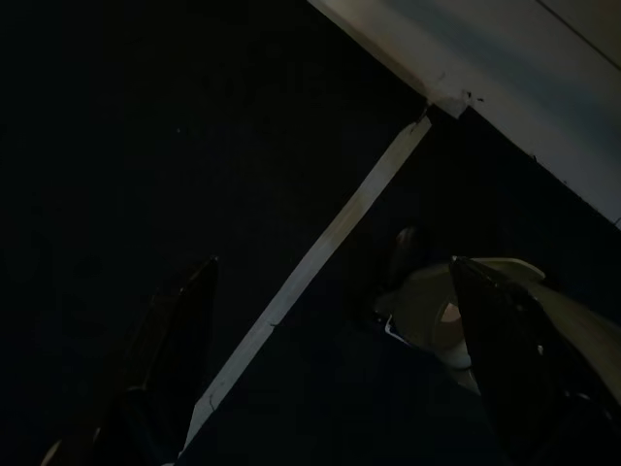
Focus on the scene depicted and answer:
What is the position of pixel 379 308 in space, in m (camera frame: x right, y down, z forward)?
(0.113, 0.130, 0.666)

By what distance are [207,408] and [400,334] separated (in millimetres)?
426

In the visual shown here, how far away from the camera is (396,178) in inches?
26.00

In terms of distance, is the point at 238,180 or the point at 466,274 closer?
the point at 466,274

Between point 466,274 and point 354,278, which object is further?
point 354,278

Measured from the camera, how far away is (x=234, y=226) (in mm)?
671

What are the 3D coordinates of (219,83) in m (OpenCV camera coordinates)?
(-0.151, -0.240, 0.640)

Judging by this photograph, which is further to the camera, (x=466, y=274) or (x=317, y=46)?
(x=317, y=46)

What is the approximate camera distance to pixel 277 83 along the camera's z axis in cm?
63.9

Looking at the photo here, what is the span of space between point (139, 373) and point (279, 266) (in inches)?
24.18

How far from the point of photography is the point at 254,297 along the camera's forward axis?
2.251 ft

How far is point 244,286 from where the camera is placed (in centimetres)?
68.2

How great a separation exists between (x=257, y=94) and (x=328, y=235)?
259 millimetres

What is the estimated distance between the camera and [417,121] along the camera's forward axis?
64.1 centimetres

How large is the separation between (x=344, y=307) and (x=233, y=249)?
8.61 inches

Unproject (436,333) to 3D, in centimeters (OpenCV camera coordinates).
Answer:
(9.6, 8.0, 30.8)

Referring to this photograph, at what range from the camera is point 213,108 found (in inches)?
25.44

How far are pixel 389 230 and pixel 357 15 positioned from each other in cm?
34.8

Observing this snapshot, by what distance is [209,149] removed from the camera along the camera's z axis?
0.66m

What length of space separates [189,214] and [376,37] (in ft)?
1.37

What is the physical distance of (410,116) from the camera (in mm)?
639
